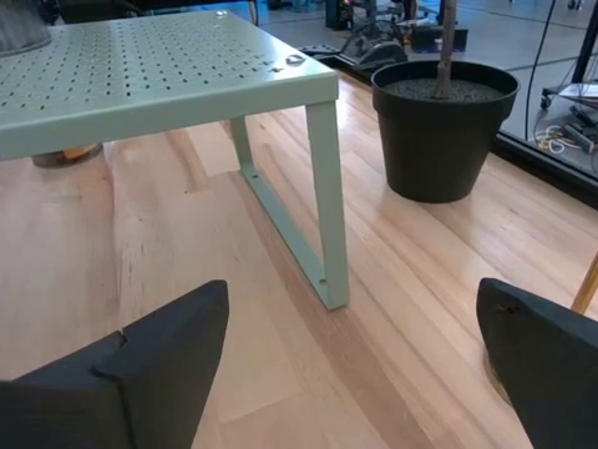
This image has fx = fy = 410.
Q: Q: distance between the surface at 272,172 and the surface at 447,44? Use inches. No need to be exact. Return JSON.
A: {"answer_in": 8}
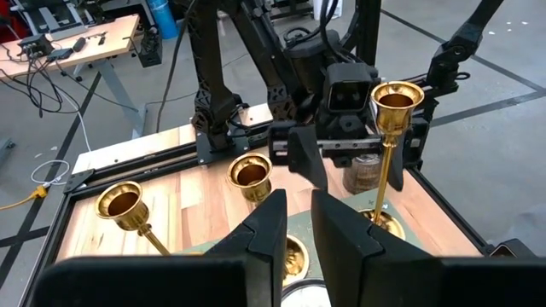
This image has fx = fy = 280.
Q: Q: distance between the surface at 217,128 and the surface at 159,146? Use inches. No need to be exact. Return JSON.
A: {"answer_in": 8}
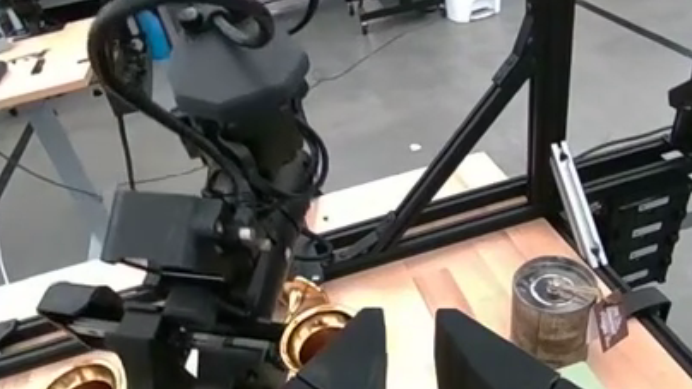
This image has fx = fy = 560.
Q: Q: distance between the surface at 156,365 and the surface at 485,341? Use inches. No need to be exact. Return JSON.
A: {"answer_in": 9}
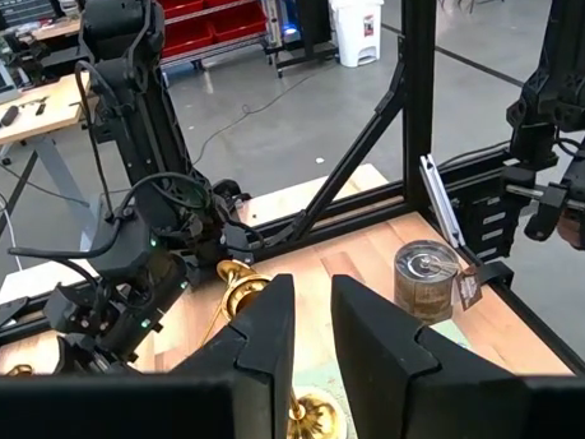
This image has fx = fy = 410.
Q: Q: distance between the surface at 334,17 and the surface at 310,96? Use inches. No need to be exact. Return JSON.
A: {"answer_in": 30}
